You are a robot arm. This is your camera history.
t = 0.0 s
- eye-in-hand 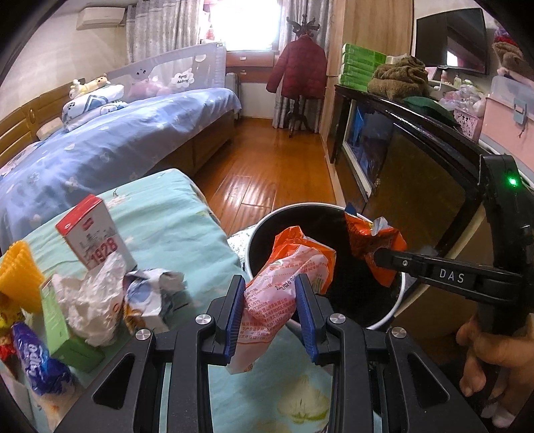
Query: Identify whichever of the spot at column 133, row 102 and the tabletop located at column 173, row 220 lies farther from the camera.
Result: The more distant is the spot at column 133, row 102.
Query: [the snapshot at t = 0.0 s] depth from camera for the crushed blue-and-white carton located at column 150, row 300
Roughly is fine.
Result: It's roughly 117 millimeters from the lens.
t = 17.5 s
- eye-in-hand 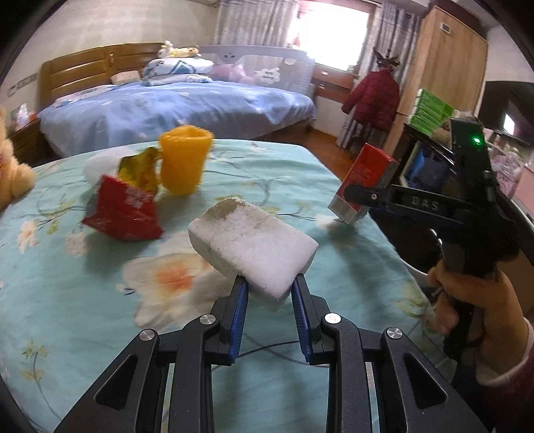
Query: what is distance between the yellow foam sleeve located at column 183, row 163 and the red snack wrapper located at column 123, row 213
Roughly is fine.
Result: roughly 87 millimeters
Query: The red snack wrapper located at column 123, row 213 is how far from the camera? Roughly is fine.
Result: Maybe 158 millimeters.
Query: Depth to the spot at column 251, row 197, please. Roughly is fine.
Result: I'd estimate 268 millimeters.
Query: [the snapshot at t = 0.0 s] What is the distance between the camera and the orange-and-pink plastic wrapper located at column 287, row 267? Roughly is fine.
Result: The depth is 123 millimeters.
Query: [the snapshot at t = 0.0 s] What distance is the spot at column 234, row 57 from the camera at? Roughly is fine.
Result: It's 1725 millimeters away.
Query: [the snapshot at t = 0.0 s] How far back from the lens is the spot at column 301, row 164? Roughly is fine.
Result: I'd say 1426 millimeters.
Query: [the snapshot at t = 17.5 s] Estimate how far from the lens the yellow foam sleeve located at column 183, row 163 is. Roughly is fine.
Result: 207 millimeters or so.
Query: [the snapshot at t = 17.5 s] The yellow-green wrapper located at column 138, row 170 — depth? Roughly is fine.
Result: The camera is 182 millimeters from the yellow-green wrapper located at column 138, row 170.
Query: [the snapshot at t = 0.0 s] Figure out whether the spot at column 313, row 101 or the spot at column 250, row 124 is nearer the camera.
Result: The spot at column 313, row 101.
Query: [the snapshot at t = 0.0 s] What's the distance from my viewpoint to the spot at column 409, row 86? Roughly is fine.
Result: It's about 523 millimeters away.
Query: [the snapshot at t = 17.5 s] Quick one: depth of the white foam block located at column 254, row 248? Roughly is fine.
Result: 123 millimeters, roughly.
